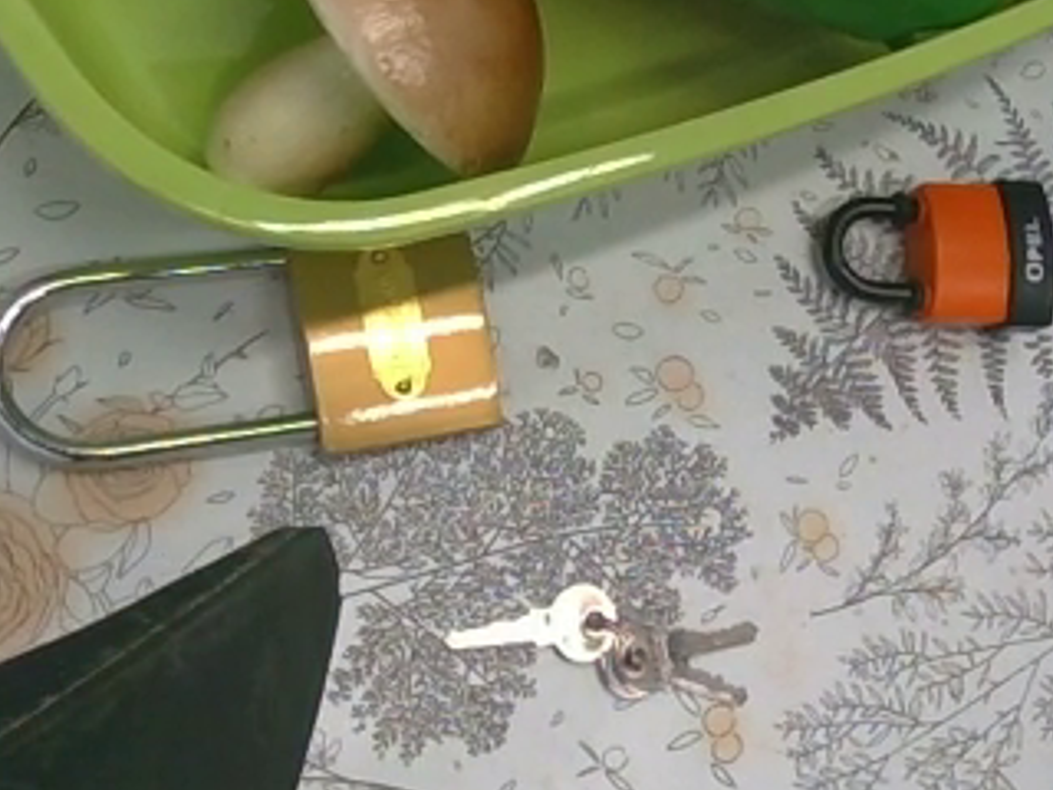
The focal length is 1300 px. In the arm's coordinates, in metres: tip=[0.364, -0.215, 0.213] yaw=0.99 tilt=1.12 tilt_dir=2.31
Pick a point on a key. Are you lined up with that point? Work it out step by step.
Key: pixel (574, 623)
Going straight down, the gripper lands at: (369, 605)
Gap right in the image: about 0.053 m
Gap up in the image: about -0.004 m
Image right, in the arm's axes = (cos(yaw), sin(yaw)) = (cos(0.99), sin(0.99)) = (0.549, 0.836)
Image up, in the arm's axes = (-sin(yaw), cos(yaw)) = (-0.836, 0.549)
Move = gap right * image right + gap up * image up = 0.053 * (0.549, 0.836) + (-0.004) * (-0.836, 0.549) = (0.032, 0.042) m
Target = tip + move = (0.364, -0.215) + (0.032, 0.042) = (0.396, -0.173) m
Length of the move = sqrt(0.032^2 + 0.042^2) = 0.053 m
Lined up (within 0.02 m)? 0.053 >= 0.02, so no
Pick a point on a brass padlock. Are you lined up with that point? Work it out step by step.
Brass padlock: pixel (399, 353)
Going straight down, the gripper lands at: (369, 605)
Gap right in the image: about 0.000 m
Gap up in the image: about 0.060 m
Image right, in the arm's axes = (cos(yaw), sin(yaw)) = (cos(0.99), sin(0.99)) = (0.549, 0.836)
Image up, in the arm's axes = (-sin(yaw), cos(yaw)) = (-0.836, 0.549)
Move = gap right * image right + gap up * image up = 0.000 * (0.549, 0.836) + 0.060 * (-0.836, 0.549) = (-0.050, 0.033) m
Target = tip + move = (0.364, -0.215) + (-0.050, 0.033) = (0.314, -0.182) m
Length of the move = sqrt((-0.050)^2 + 0.033^2) = 0.060 m
Lined up (within 0.02 m)? 0.060 >= 0.02, so no
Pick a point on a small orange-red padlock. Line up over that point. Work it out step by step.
Small orange-red padlock: pixel (985, 271)
Going straight down, the gripper lands at: (369, 605)
Gap right in the image: about 0.169 m
Gap up in the image: about 0.100 m
Image right, in the arm's axes = (cos(yaw), sin(yaw)) = (cos(0.99), sin(0.99)) = (0.549, 0.836)
Image up, in the arm's axes = (-sin(yaw), cos(yaw)) = (-0.836, 0.549)
Move = gap right * image right + gap up * image up = 0.169 * (0.549, 0.836) + 0.100 * (-0.836, 0.549) = (0.009, 0.196) m
Target = tip + move = (0.364, -0.215) + (0.009, 0.196) = (0.373, -0.019) m
Length of the move = sqrt(0.009^2 + 0.196^2) = 0.196 m
Lined up to begin with (within 0.02 m)? 0.196 >= 0.02, so no
